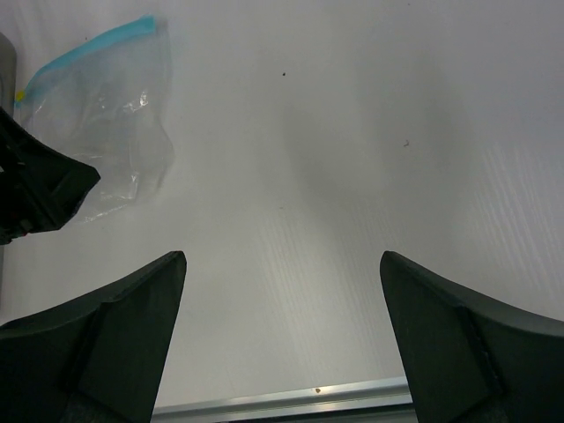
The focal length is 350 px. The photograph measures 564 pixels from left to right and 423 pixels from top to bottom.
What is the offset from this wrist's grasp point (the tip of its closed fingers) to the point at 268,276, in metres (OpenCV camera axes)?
(-0.014, 0.038, 0.176)

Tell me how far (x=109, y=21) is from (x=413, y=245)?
0.371 meters

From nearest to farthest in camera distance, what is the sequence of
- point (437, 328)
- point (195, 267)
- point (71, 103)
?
point (437, 328), point (195, 267), point (71, 103)

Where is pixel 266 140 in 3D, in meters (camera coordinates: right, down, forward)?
(-0.017, -0.067, 0.311)

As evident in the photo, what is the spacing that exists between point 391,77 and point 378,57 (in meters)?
0.020

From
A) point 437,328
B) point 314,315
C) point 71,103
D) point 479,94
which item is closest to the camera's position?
point 437,328

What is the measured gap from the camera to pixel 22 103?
406 mm

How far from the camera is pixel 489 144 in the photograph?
9.99 inches

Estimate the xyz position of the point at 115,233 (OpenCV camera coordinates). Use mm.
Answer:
(-190, 20, 381)

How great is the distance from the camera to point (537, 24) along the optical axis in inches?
9.30

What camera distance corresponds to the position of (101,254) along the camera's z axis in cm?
39.1

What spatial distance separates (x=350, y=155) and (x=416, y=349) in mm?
200

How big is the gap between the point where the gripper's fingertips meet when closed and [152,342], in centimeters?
5.9

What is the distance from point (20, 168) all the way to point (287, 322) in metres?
0.242

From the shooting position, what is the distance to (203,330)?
1.170 ft

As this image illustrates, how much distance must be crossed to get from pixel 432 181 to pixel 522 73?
0.095 m

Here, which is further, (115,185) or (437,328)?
(115,185)

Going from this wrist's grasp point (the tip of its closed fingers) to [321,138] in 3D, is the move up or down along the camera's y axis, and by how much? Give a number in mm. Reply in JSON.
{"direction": "up", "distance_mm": 85}

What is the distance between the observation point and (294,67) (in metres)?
0.295

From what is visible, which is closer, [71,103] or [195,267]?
[195,267]

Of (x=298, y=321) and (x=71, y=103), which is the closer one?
(x=298, y=321)

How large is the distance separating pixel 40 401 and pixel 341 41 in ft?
0.963

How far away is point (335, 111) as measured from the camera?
28.8 cm

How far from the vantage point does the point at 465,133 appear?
0.258 m

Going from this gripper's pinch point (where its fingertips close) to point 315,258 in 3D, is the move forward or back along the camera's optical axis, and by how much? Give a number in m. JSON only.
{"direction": "forward", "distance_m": 0.159}

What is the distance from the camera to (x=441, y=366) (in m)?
0.094

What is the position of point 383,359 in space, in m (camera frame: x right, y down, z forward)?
(0.085, 0.125, 0.298)
